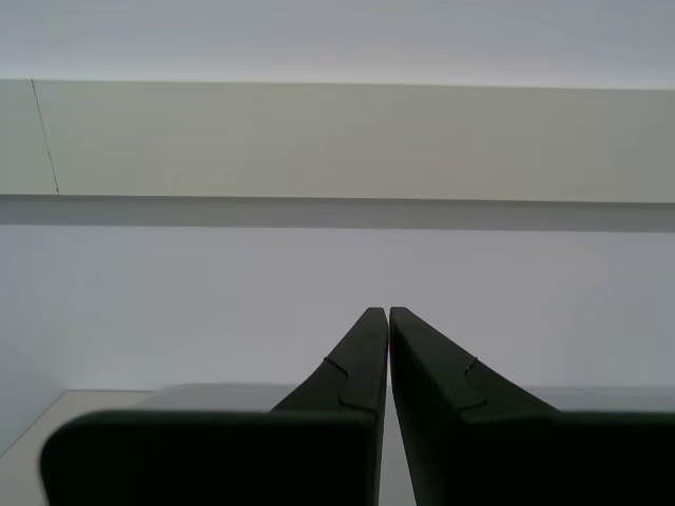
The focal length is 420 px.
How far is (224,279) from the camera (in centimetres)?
53.7

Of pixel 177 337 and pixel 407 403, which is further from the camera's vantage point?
pixel 177 337

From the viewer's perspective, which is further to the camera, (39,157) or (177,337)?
(177,337)

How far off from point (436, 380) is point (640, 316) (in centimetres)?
62.3

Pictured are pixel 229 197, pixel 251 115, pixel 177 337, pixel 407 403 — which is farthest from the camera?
pixel 177 337

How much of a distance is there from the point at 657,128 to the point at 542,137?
118 millimetres

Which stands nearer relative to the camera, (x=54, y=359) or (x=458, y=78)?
(x=458, y=78)

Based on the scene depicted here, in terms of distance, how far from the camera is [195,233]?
514 mm

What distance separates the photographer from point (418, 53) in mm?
424

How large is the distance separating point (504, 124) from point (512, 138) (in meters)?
0.02

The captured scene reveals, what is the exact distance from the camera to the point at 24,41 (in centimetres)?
41.9

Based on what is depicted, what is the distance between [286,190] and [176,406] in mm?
344

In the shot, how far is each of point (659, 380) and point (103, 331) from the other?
2.576 ft

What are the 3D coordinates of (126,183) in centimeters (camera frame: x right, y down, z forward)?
(-23.3, -7.7, 43.7)

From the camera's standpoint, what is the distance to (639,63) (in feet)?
1.40

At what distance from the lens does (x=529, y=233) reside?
513mm

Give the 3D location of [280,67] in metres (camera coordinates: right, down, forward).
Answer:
(-0.069, -0.196, 0.429)

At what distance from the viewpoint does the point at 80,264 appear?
528 millimetres

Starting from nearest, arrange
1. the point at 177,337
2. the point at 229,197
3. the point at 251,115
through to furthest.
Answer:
the point at 251,115 → the point at 229,197 → the point at 177,337

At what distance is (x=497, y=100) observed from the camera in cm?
40.9

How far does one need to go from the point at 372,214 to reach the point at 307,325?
0.578 feet

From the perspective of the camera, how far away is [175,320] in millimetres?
558

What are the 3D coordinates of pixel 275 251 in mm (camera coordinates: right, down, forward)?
(-88, -7, 523)
